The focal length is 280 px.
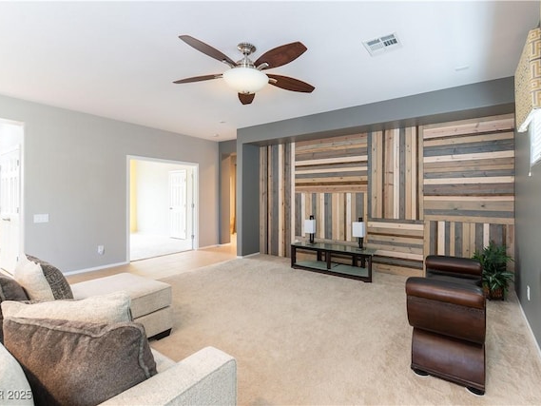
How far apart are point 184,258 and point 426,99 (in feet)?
16.9

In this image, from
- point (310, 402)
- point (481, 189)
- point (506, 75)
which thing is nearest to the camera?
point (310, 402)

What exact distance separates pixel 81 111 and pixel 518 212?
654 cm

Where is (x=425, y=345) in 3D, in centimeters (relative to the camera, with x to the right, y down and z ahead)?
(111, 102, 198)

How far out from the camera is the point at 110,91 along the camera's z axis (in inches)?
152

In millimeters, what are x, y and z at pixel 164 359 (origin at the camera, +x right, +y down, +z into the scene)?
(-529, 792, 1462)

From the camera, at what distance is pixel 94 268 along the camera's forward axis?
5.13 metres

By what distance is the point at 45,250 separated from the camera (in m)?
4.57

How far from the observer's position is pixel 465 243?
13.1 feet

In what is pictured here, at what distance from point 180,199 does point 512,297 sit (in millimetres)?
7651

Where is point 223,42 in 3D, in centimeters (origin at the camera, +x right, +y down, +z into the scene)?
(-41, -143, 256)

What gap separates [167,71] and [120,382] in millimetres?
3074

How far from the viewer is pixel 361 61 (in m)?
2.86

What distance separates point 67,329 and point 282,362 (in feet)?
5.34

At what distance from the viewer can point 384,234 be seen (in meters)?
4.69

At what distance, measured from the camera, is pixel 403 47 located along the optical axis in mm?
2568

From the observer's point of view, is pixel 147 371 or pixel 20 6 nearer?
pixel 147 371

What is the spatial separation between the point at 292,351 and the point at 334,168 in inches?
143

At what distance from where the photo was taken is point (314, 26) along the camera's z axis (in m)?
2.30

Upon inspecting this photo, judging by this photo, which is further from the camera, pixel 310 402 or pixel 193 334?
pixel 193 334

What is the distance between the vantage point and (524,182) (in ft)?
9.86

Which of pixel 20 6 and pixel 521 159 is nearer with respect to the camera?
pixel 20 6

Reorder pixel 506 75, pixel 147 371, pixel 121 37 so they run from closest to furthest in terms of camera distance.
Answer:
pixel 147 371 → pixel 121 37 → pixel 506 75
